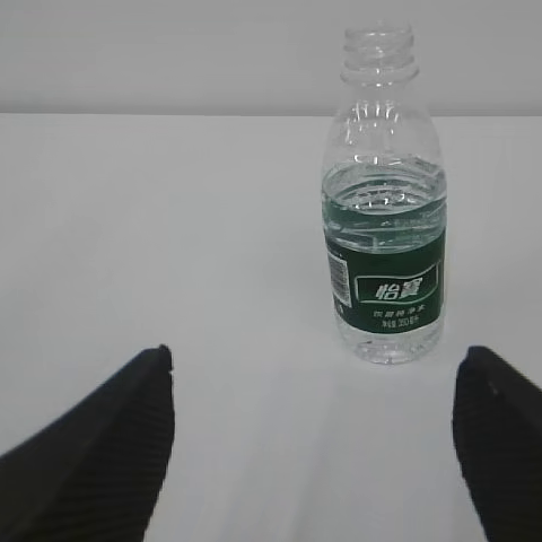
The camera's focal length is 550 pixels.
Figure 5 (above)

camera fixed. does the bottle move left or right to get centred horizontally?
Left
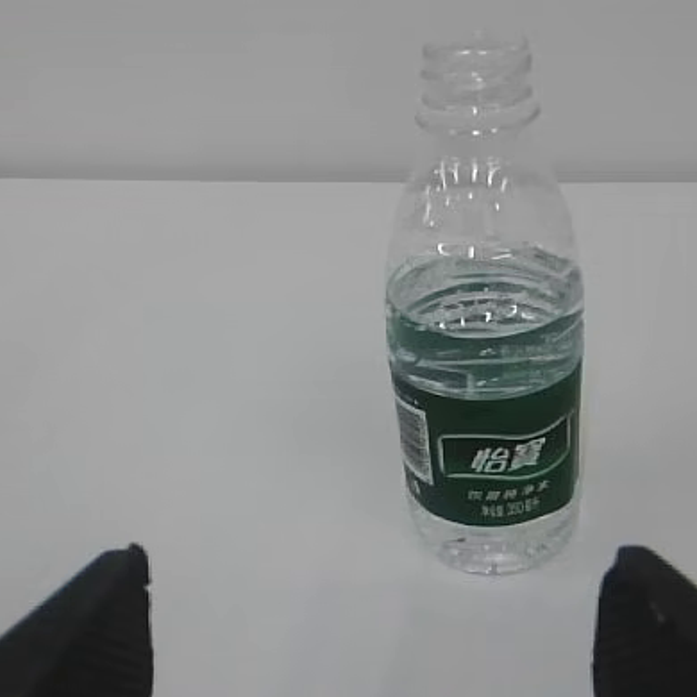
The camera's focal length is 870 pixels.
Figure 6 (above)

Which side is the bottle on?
Right
